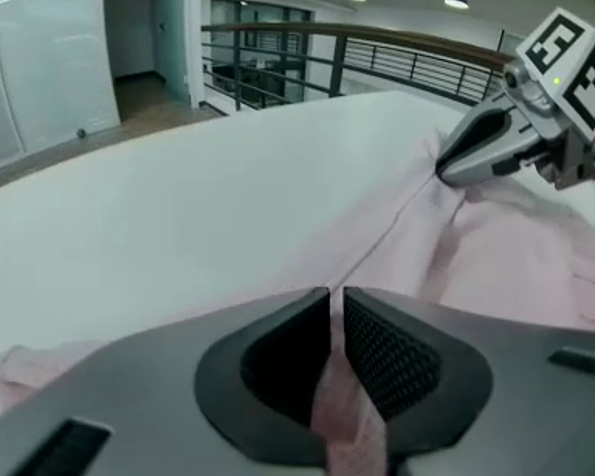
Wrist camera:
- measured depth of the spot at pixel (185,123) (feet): 7
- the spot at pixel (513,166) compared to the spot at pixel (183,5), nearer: spot at pixel (513,166)
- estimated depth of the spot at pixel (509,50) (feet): 11
